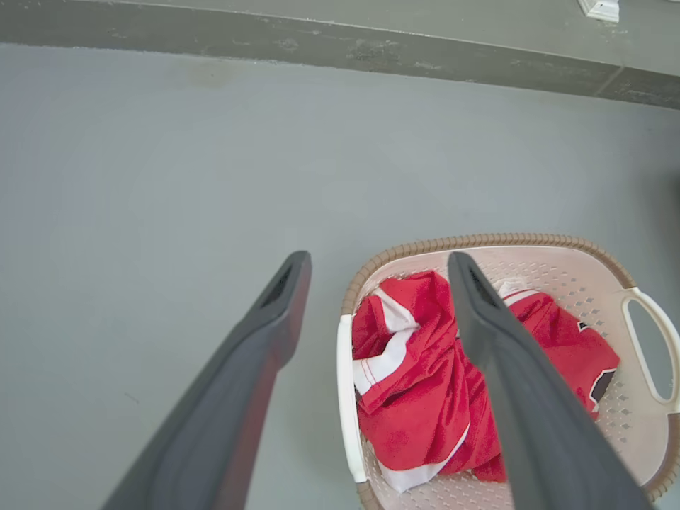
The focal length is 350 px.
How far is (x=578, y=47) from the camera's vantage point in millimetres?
522

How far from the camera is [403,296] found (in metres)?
0.33

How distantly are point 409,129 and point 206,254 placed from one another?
33.7cm

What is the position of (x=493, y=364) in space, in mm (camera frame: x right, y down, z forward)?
(33, 24, 73)

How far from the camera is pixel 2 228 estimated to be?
41.2 cm

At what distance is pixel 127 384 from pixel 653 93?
0.93 metres

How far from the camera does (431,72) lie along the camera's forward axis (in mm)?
546

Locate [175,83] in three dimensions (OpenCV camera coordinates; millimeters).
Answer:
(-238, -249, 506)

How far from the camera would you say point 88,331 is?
38.4cm

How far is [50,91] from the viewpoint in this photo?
19.05 inches

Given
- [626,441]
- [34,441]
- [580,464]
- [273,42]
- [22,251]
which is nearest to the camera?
[580,464]

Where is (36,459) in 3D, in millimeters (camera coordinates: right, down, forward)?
(-292, 197, 342)

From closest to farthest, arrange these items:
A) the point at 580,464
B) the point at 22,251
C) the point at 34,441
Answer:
the point at 580,464
the point at 34,441
the point at 22,251

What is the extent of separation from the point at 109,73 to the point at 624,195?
2.644 ft

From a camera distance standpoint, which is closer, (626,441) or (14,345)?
(626,441)

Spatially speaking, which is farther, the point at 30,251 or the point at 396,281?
the point at 30,251

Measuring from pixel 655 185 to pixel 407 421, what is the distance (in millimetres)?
581

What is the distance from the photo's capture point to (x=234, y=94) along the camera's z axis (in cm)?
50.8

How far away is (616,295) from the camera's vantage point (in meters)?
0.31

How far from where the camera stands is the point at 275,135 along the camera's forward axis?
49.0 cm

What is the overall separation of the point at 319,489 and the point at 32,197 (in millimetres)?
470

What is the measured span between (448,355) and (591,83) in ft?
1.88
